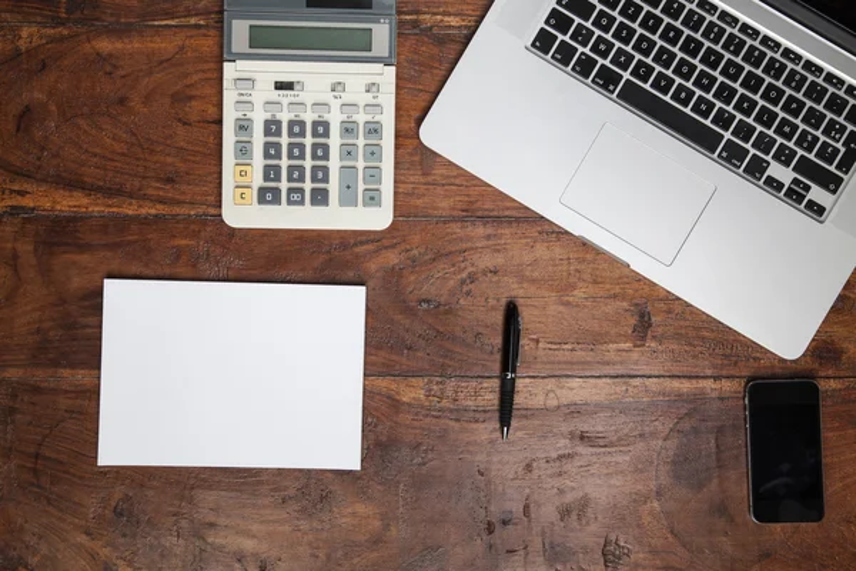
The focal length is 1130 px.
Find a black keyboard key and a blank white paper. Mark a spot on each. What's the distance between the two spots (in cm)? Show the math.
Black keyboard key: pixel (671, 116), depth ~ 90.1 cm
Blank white paper: pixel (233, 374), depth ~ 91.6 cm
Gap in the image plane ~ 40.9 cm
Depth gap = 91.6 - 90.1 = 1.5 cm
Straight-line distance = sqrt(gap in the image plane**2 + depth gap**2) = sqrt(40.9**2 + 1.5**2) = 40.9 cm
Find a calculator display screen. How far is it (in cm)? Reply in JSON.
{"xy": [310, 39], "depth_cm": 92.1}
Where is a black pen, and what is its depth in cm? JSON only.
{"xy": [510, 364], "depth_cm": 91.7}
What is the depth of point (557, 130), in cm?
90.9
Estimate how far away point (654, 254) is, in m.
0.909
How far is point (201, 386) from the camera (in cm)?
91.5
